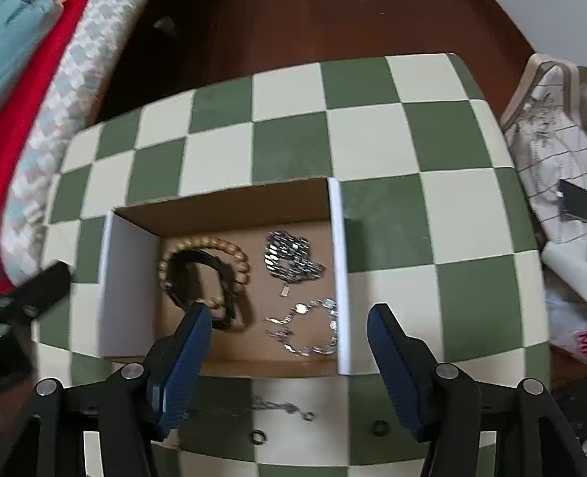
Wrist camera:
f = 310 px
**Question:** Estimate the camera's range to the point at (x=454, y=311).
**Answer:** About 22 centimeters from the camera.

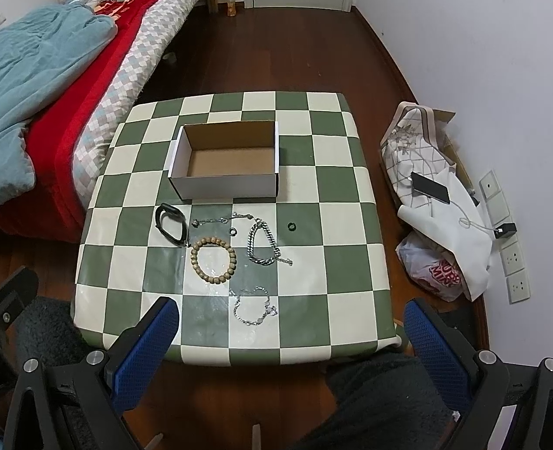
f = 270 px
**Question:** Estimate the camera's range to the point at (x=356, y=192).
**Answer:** About 49 centimeters from the camera.

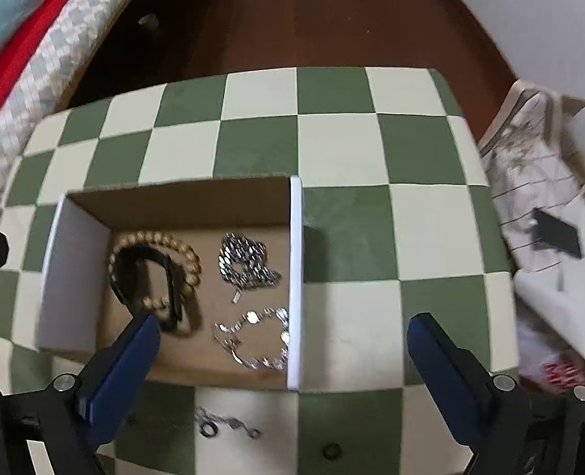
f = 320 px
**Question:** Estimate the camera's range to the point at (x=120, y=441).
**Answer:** About 20 centimeters from the camera.

